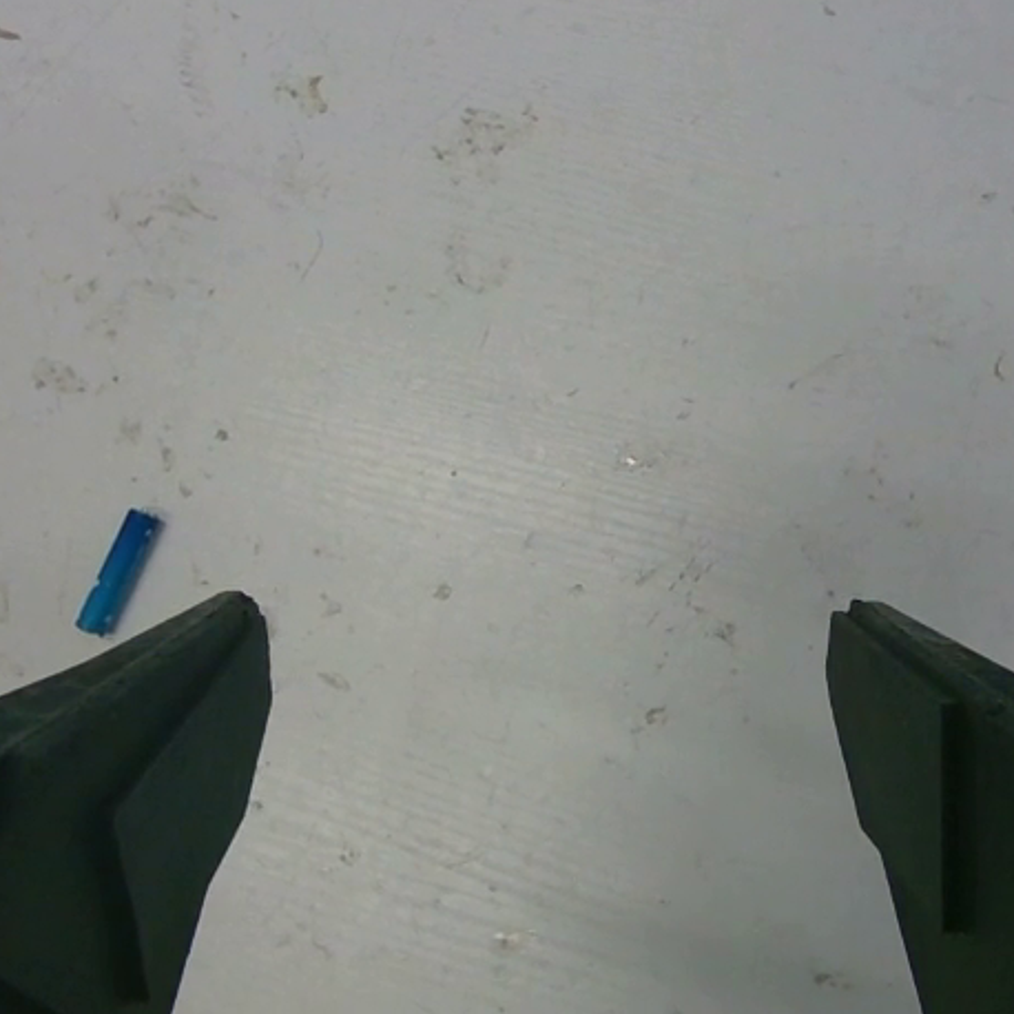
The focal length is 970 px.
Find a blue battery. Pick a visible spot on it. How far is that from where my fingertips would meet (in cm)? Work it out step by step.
Where the fingertips would meet: at (547, 612), depth ≈ 14.9 cm
Blue battery: at (140, 528), depth ≈ 31.6 cm
Forward = object depth − fingertip depth = 31.6 − 14.9 = 16.7 cm
Right of the fingertips ≈ -13.8 cm
Down from the fingertips ≈ -0.7 cm
Distance = √(forward² + right² + down²) = √(16.7² + (-13.8)² + (-0.7)²) = 21.7 cm
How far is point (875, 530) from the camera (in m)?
0.301
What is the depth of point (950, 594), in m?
0.296
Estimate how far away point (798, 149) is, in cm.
32.5
